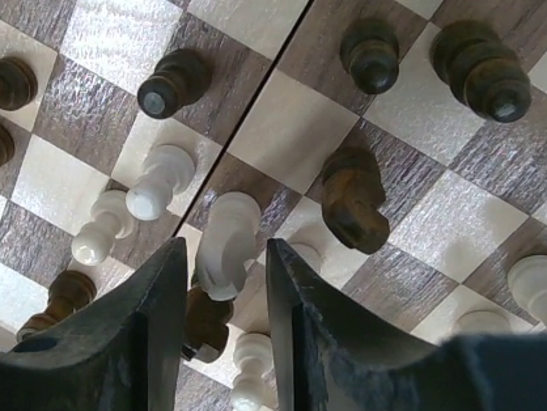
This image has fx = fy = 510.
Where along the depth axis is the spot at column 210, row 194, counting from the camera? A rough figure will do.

17cm

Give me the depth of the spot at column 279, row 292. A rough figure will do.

12cm

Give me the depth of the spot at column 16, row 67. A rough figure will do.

15cm

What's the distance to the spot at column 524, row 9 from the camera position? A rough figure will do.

13cm

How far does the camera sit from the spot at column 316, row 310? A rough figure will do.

9cm

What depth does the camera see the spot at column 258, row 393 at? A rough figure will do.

17cm

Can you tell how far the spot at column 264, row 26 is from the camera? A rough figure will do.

14cm

